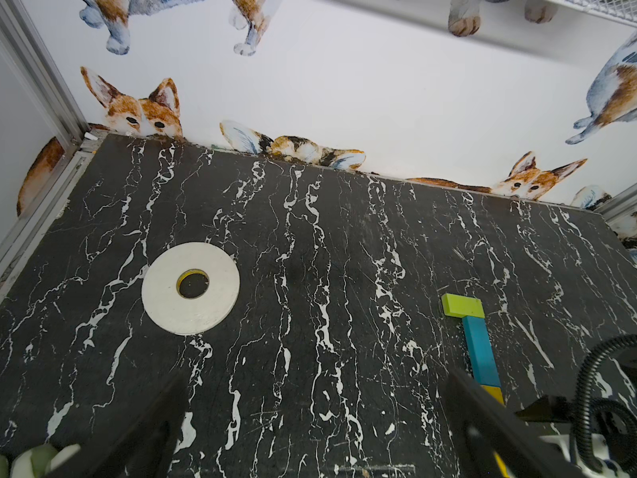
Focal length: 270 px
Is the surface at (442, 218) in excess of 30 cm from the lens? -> yes
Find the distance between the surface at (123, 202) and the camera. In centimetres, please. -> Maybe 41.1 cm.
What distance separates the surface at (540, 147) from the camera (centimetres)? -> Roughly 52.7 cm.
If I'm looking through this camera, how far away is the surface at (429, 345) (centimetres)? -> The depth is 39.3 cm.
